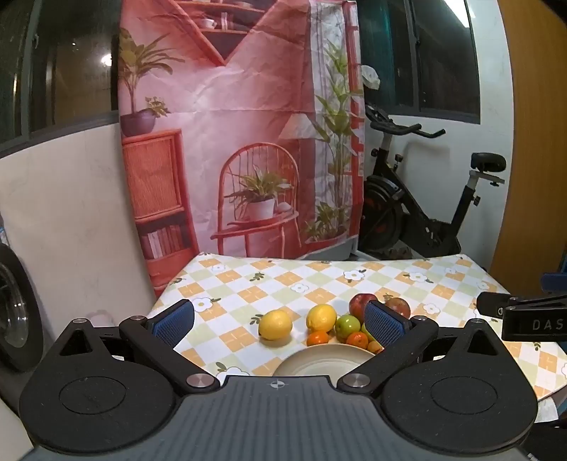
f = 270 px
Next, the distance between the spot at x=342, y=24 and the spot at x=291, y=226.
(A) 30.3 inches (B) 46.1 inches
B
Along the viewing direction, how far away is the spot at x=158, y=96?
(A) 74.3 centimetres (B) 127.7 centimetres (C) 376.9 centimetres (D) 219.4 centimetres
A
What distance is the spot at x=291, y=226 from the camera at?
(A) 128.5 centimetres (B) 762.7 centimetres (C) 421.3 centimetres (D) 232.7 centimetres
A
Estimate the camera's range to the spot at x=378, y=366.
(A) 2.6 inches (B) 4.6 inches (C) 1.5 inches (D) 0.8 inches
A
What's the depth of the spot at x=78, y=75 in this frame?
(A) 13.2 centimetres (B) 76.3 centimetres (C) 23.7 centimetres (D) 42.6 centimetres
B
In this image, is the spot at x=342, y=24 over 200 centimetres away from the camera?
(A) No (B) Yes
A
